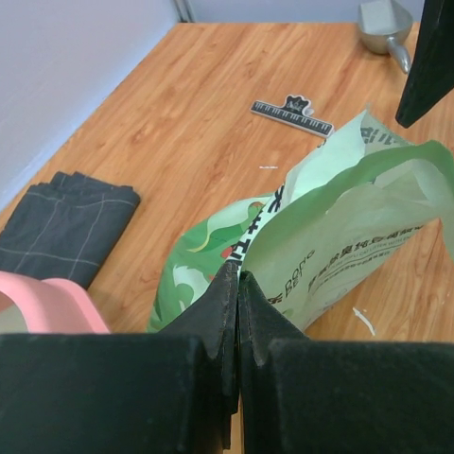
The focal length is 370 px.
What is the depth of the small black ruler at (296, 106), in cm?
57.3
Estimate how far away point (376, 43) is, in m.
0.58
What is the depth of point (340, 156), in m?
0.21
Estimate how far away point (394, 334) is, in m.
0.35
